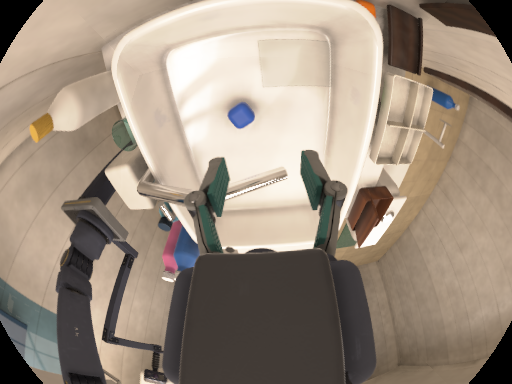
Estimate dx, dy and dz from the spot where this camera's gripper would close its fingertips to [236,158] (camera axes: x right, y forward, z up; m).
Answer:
(-0.049, 0.237, 0.058)

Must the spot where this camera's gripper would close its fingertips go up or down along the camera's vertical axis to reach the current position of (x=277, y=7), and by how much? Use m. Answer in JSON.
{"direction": "up", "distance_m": 0.193}

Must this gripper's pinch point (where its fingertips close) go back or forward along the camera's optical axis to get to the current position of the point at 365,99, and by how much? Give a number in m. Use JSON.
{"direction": "forward", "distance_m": 0.044}

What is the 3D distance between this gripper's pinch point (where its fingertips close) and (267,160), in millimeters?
247

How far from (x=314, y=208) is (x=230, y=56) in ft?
0.91

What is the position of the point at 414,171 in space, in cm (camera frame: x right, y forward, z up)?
(181.3, 137.4, 23.4)

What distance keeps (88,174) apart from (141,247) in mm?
792

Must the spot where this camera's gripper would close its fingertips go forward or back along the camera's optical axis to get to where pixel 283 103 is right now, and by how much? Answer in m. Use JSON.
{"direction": "forward", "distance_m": 0.152}

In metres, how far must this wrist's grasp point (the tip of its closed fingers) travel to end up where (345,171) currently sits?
0.22

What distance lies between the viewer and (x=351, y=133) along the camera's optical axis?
0.24 meters

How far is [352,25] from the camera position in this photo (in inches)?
4.89

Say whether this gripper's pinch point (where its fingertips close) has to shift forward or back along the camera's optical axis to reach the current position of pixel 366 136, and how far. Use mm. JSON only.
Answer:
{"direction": "forward", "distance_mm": 71}

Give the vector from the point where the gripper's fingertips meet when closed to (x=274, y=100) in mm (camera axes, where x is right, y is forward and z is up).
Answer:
(27, 148, 152)

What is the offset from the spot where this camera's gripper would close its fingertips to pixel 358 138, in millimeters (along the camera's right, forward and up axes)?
(150, 87, 67)

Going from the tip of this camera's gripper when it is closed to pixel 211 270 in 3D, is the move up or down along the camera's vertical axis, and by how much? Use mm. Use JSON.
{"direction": "down", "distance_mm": 32}

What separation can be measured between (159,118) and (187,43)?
144mm

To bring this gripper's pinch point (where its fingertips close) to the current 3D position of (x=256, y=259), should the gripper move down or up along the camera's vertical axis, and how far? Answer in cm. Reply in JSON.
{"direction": "down", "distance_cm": 3.0}

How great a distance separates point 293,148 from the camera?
0.35 metres

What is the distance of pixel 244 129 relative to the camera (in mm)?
325

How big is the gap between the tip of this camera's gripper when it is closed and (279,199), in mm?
330
